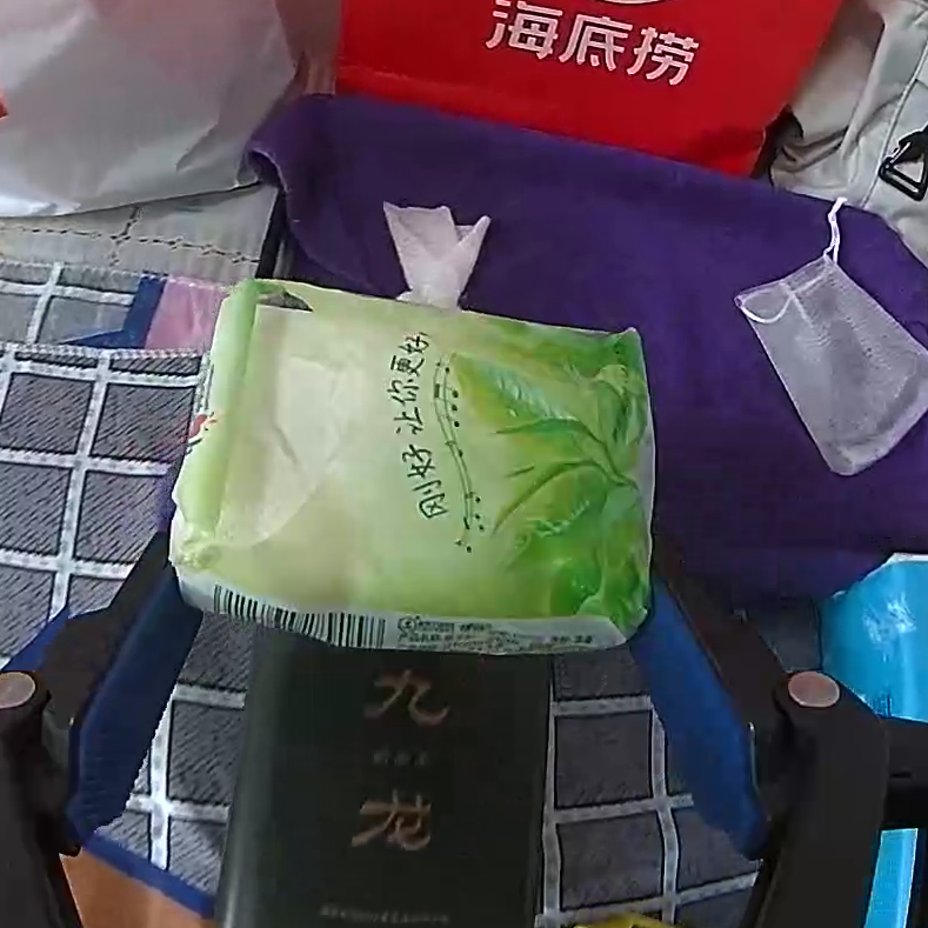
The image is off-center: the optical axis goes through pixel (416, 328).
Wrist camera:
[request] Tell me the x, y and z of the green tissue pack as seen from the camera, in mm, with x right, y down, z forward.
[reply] [1, 17, 101]
